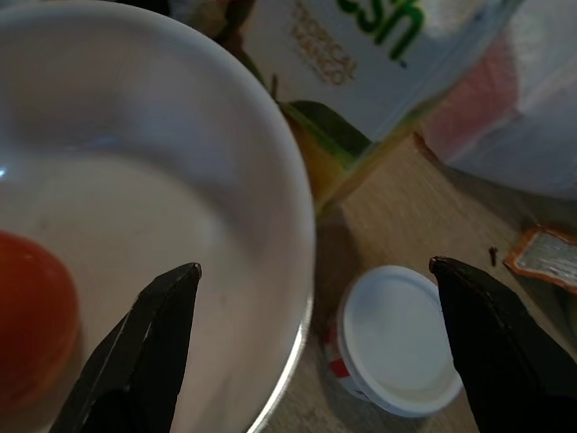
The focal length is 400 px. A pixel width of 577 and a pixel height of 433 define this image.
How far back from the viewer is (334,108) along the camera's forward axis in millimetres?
145

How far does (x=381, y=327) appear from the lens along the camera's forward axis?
195 millimetres

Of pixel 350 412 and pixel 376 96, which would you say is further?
pixel 350 412

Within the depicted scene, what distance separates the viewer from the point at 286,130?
156 millimetres

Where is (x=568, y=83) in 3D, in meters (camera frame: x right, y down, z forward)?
(0.174, -0.083, 0.250)

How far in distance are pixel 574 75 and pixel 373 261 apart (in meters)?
0.170

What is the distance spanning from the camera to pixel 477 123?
0.895 feet

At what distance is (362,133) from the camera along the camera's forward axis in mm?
143

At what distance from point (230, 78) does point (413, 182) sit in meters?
0.173

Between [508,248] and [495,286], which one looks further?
[508,248]

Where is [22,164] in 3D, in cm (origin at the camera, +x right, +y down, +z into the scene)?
(-11.0, -2.1, 16.3)

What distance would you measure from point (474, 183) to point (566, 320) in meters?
0.111

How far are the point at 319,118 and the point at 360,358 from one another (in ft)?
0.352

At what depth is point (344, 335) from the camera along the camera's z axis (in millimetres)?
182

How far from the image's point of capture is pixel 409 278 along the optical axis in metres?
0.211

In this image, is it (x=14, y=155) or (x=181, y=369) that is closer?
(x=181, y=369)

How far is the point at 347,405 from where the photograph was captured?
199 millimetres

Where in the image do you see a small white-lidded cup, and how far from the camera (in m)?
(399, 337), 0.197 m
